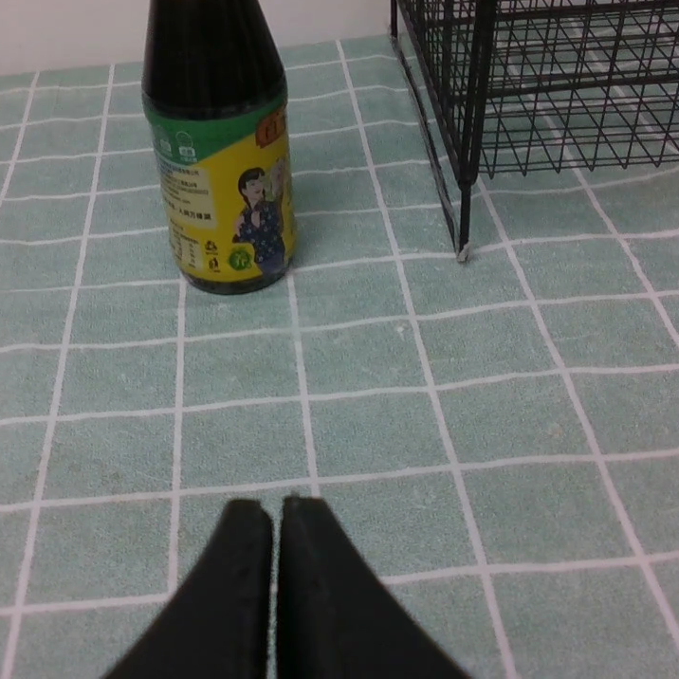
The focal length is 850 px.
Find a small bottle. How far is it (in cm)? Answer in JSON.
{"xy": [211, 64], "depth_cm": 30.8}
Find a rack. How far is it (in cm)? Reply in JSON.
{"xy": [654, 108], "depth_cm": 45.9}
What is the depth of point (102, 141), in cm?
48.4
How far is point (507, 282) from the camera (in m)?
0.366
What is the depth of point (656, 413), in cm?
30.6
